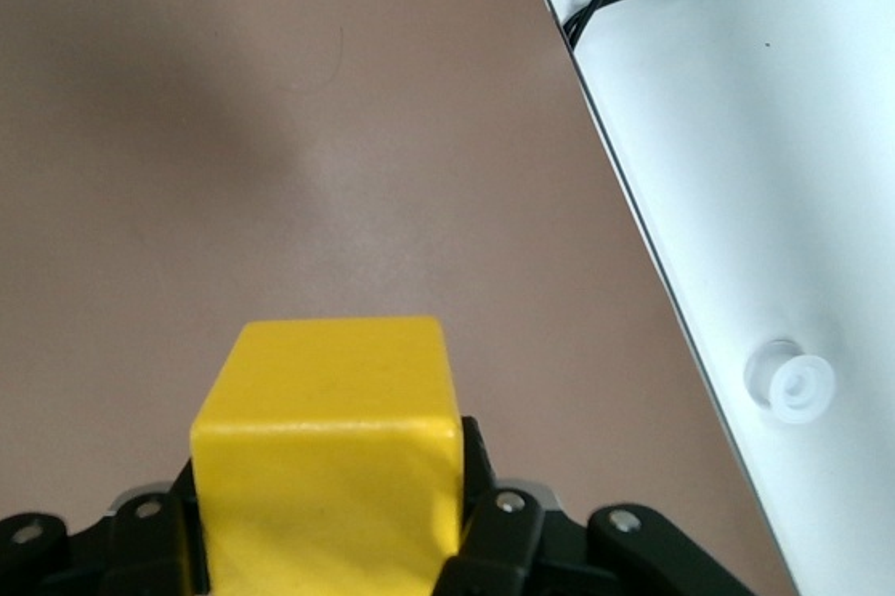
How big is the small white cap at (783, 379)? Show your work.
Real size ≈ 7.6 cm
Opposite edges: (750, 363), (830, 404)
Apparent size = sqrt((830 - 750)^2 + (404 - 363)^2) = 90 px
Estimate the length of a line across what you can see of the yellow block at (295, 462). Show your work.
Real size ≈ 5.0 cm
Opposite edges: (195, 466), (461, 458)
Apparent size = sqrt((461 - 195)^2 + (466 - 458)^2) = 266 px
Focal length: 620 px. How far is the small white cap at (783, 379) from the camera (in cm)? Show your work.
Depth = focal length * real size / apparent size = 620 * 7.6 / 90 = 52.4 cm
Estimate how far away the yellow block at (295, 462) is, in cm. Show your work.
Depth = focal length * real size / apparent size = 620 * 5.0 / 266 = 11.7 cm
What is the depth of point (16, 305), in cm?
39.0
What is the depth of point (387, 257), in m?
0.432
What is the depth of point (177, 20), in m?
0.389
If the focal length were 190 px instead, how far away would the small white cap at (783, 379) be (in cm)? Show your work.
Depth = focal length * real size / apparent size = 190 * 7.6 / 90 = 16.0 cm
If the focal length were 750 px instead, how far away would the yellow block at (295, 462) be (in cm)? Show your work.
Depth = focal length * real size / apparent size = 750 * 5.0 / 266 = 14.1 cm
